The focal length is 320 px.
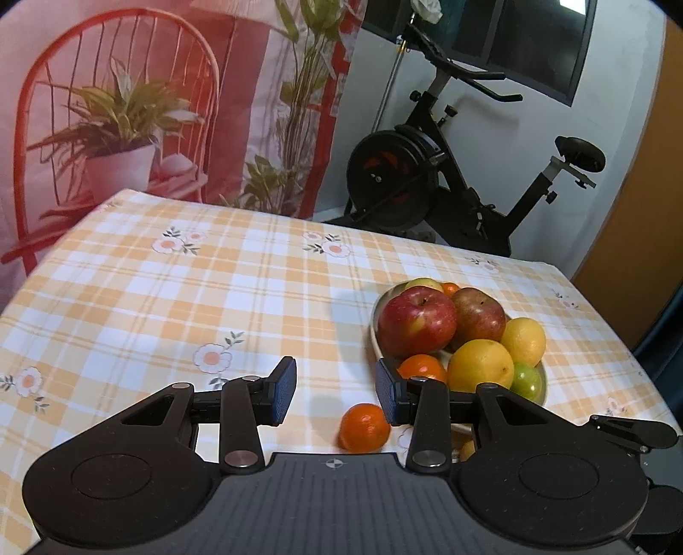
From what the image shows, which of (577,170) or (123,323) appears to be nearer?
(123,323)

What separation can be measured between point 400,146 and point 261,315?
121.5 centimetres

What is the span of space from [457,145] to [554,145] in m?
0.490

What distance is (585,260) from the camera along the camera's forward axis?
0.726 meters

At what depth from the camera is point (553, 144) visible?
1054 mm

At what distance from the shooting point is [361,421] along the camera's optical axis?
0.633 feet

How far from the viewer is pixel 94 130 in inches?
13.58

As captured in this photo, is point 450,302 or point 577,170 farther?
point 577,170

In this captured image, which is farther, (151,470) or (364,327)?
(364,327)

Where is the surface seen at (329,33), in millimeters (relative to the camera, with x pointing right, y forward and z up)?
(-12, 664, 697)

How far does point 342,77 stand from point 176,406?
1.021 meters

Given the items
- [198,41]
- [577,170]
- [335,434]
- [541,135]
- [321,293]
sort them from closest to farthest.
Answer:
1. [335,434]
2. [321,293]
3. [198,41]
4. [577,170]
5. [541,135]

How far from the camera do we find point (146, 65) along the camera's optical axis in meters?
0.353

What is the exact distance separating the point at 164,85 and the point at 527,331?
2.088 feet

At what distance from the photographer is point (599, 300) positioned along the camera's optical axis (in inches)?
27.52

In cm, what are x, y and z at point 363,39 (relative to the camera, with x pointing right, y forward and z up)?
(14.0, 115.9, 117.6)

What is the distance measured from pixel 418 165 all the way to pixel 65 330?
1.311m

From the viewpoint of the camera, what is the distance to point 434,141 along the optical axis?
3.920 ft

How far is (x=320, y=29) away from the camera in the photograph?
629 millimetres

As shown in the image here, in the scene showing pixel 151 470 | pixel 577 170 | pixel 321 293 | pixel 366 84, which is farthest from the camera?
pixel 366 84

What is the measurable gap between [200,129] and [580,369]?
0.770 meters

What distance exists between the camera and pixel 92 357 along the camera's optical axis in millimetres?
200

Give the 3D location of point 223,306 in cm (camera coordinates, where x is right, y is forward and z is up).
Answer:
(-10.4, 28.8, -1.6)
